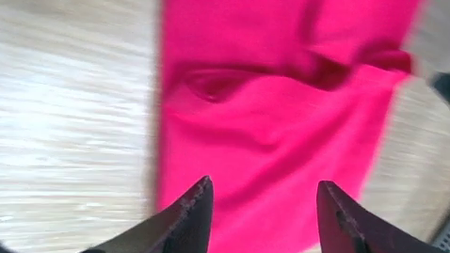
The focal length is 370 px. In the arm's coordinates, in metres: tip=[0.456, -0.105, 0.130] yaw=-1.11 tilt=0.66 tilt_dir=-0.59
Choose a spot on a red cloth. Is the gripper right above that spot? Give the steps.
Red cloth: pixel (290, 6)
Where the gripper would land: (171, 91)
Error right in the picture ≈ 0.086 m
Error up in the picture ≈ 0.039 m
Picture right, in the arm's axes = (cos(yaw), sin(yaw)) = (cos(-1.11), sin(-1.11)) = (0.445, -0.896)
Picture up, in the arm's axes = (-sin(yaw), cos(yaw)) = (0.896, 0.445)
Move = error right * picture right + error up * picture up = 0.086 * (0.445, -0.896) + 0.039 * (0.896, 0.445) = (0.073, -0.060) m
New position = tip + move = (0.456, -0.105) + (0.073, -0.060) = (0.529, -0.165) m
Distance to move = sqrt(0.073^2 + (-0.060)^2) = 0.094 m
Lined up (within 0.02 m)? 0.094 >= 0.02, so no
